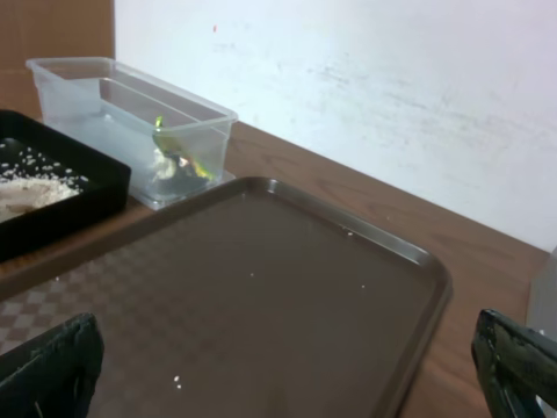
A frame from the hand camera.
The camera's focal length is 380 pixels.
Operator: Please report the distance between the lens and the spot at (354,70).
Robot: 60.7 cm.
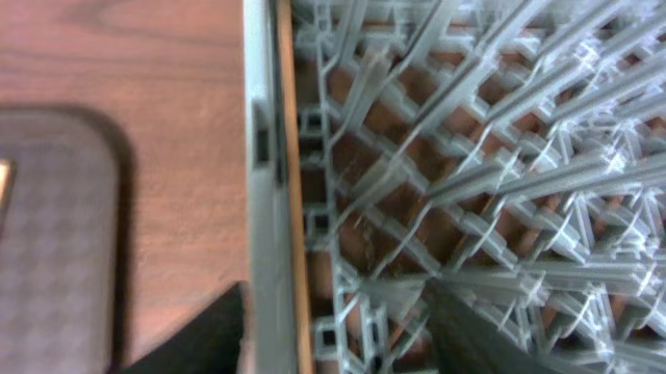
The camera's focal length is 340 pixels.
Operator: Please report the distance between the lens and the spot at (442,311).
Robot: 8.4 cm.
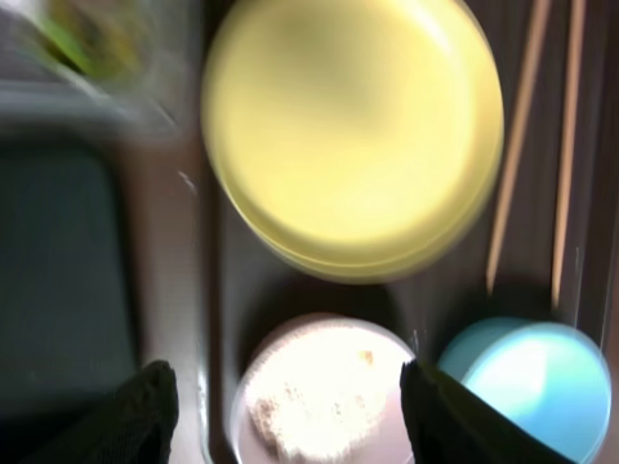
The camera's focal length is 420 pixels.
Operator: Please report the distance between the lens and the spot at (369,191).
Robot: 27.7 cm.
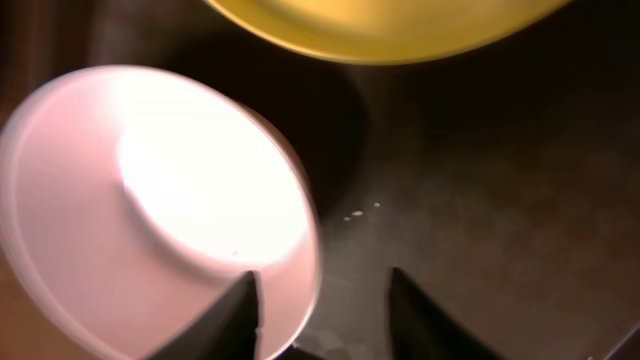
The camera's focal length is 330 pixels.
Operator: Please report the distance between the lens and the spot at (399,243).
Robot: 14.7 cm.
